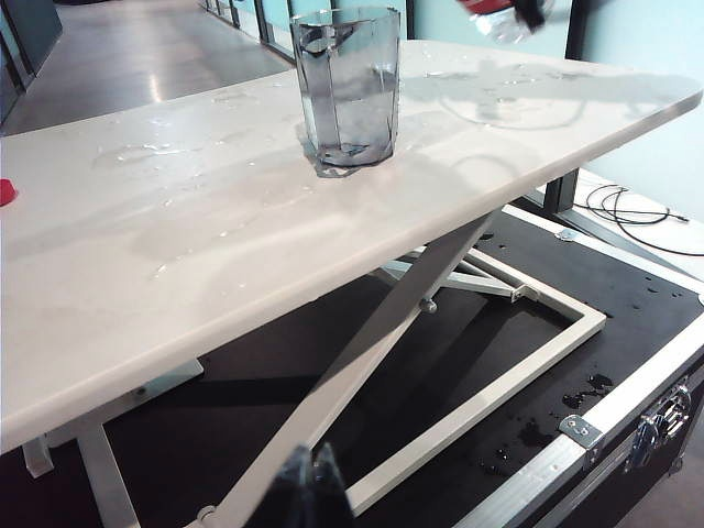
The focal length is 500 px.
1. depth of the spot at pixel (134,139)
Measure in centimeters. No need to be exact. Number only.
50
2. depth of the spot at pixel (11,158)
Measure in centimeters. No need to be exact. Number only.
48
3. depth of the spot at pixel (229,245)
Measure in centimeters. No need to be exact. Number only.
31
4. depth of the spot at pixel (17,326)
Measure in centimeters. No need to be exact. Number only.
26
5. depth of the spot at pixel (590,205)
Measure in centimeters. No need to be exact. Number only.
169
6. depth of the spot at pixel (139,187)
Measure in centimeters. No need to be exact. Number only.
40
